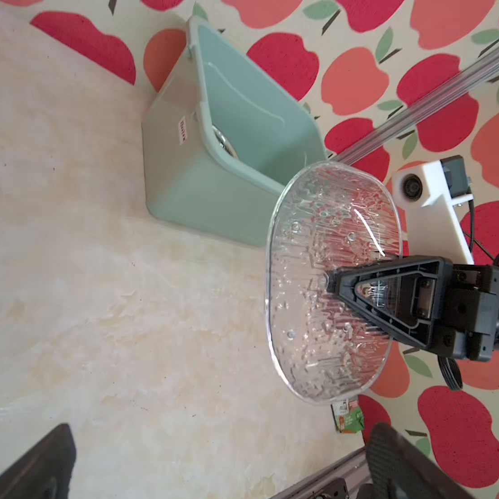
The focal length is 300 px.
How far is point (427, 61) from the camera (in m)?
0.688
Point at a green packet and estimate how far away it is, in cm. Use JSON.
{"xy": [347, 413], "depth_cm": 70.3}
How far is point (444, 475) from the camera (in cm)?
7.0
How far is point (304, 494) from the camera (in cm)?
53.4
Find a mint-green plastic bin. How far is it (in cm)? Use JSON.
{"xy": [212, 192], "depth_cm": 45.6}
